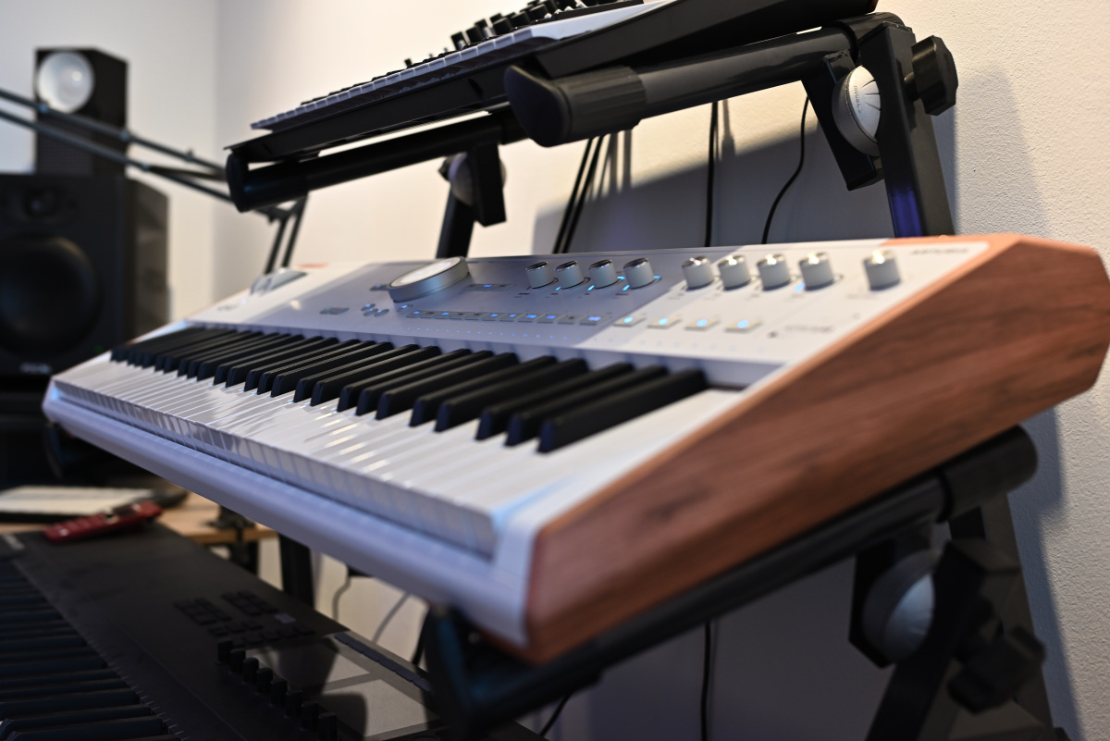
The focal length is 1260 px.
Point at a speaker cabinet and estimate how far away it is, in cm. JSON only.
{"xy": [80, 98], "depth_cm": 164.6}
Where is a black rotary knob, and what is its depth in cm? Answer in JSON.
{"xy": [934, 76], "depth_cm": 63.9}
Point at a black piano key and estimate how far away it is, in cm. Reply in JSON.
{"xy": [618, 408], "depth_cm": 51.5}
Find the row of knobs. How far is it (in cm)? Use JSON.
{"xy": [727, 273], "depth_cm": 58.5}
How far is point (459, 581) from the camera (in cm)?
46.9
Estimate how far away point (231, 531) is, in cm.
116.5
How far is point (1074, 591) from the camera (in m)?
0.699
